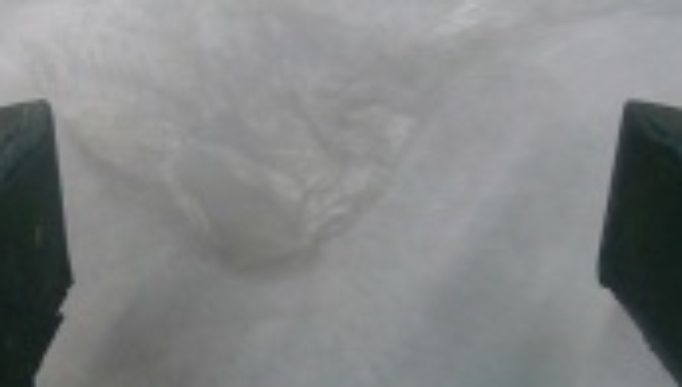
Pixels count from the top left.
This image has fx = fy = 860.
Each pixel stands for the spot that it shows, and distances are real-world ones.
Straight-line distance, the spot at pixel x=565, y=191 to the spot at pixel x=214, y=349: 2.2 in.
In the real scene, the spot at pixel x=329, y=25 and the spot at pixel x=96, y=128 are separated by 1.6 in, point to point.
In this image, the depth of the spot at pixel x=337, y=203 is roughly 4.8 in.
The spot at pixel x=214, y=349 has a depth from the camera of 4.3 in.
